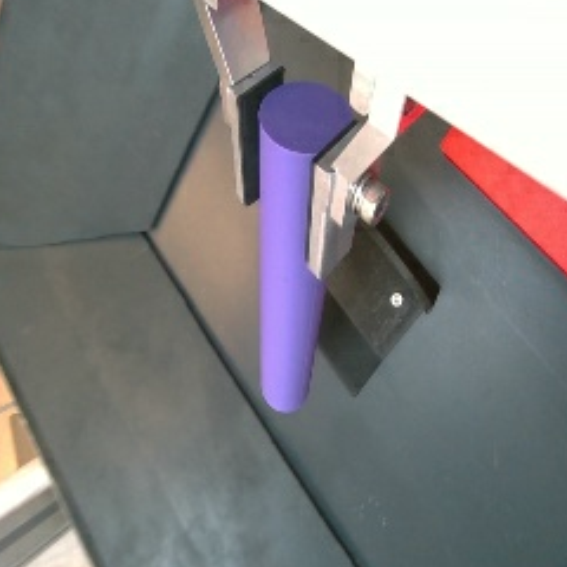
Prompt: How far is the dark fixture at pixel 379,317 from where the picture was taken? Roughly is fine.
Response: approx. 36 cm

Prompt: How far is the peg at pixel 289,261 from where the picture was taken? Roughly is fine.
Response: approx. 15 cm

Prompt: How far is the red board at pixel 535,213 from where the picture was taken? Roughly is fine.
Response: approx. 26 cm

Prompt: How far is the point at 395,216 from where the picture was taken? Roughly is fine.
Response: approx. 35 cm

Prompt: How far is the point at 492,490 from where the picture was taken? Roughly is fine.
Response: approx. 34 cm

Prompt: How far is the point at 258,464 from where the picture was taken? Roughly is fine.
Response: approx. 42 cm

